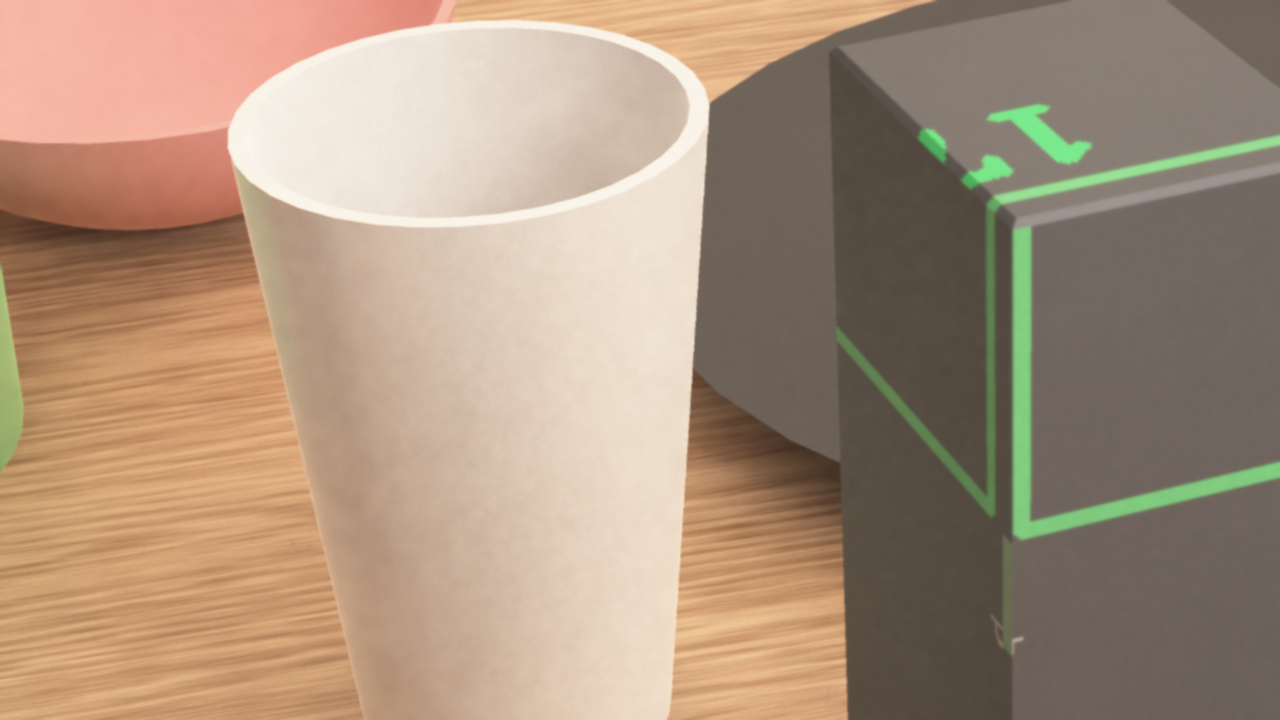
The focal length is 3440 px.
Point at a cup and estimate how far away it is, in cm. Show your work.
Location: (488, 354)
Edge pixels: (281, 370), (691, 370)
Apparent span = 691 - 281 = 410 px
Actual span ≈ 6.7 cm
Depth = focal length · actual span / apparent span = 3440 · 6.7 / 410 = 56.2 cm
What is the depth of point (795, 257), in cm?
73.0
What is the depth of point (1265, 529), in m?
0.372
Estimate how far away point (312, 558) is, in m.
0.655
